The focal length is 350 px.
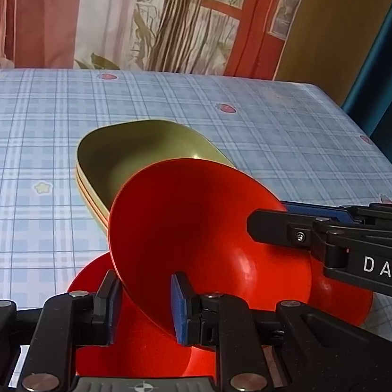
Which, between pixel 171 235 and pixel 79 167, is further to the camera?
pixel 79 167

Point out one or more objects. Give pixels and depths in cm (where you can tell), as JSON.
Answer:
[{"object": "red plate", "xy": [142, 353]}, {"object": "red bowl", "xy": [199, 235], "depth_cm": 19.1}]

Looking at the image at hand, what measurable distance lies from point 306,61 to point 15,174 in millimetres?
564

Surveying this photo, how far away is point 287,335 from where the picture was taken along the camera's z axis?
8.3 cm

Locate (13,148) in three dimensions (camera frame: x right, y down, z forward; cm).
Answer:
(-17.8, -4.8, 31.6)

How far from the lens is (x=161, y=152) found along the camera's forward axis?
33.7cm

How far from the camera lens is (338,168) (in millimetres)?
440

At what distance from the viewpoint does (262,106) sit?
1.683ft

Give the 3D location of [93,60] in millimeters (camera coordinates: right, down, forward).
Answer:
(-167, -229, 551)

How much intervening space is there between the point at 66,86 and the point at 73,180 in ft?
0.590

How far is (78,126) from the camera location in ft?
1.200

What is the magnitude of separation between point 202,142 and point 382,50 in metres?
0.551

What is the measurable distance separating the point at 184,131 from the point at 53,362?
289 millimetres

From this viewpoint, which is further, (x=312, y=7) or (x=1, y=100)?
(x=312, y=7)

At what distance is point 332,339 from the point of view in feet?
0.271

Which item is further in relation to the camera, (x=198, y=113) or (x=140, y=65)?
(x=140, y=65)

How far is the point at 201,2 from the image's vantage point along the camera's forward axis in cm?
51.4

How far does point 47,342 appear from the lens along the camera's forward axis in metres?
0.070
